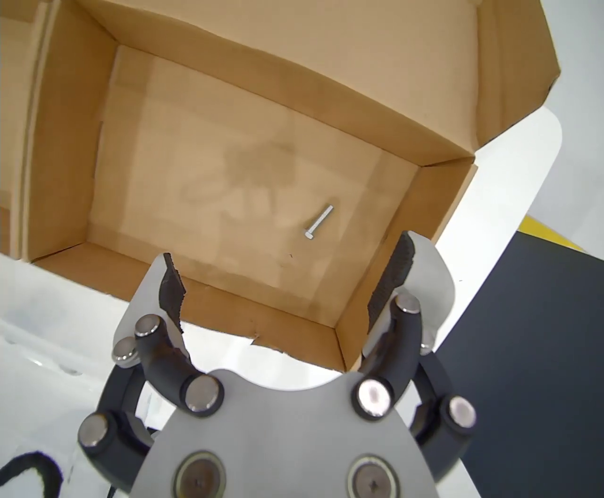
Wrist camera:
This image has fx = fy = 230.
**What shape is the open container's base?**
Rectangular

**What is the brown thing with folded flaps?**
An open cardboard box

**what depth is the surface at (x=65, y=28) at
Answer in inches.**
The surface at (x=65, y=28) lies at roughly 5.6 inches from the camera.

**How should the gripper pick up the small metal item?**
Pinch it across its shaft

